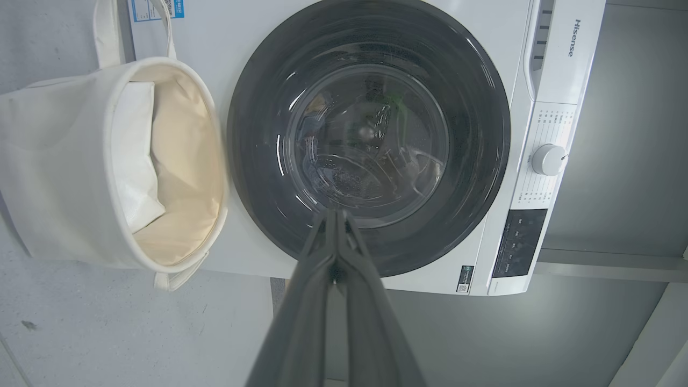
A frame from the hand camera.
Pixel <473, 236> — depth? In inches, please. Leave out the unit.
19.9
Straight-line distance, pixel <562, 140> to pixel <65, 40>? In inches, please. Leave out the unit.
31.9
Judging by depth only, is pixel <94, 100> nearer to the viewer than pixel <65, 40>?
yes
What distance is pixel <562, 140> from the camera at? In inches, please. Leave out the unit.
16.8
Compute the depth of pixel <150, 183> in camera coordinates. In inches, please. Leave out the unit.
19.8
what is distance of pixel <252, 314> to the camera
In inches, please. Leave out the unit.
48.5
Pixel <348, 98> is less than 40 in from camera, true?
yes
Work out how far pixel <473, 236> is from pixel <150, 183>. In inches, please. Leave out the unit.
24.8
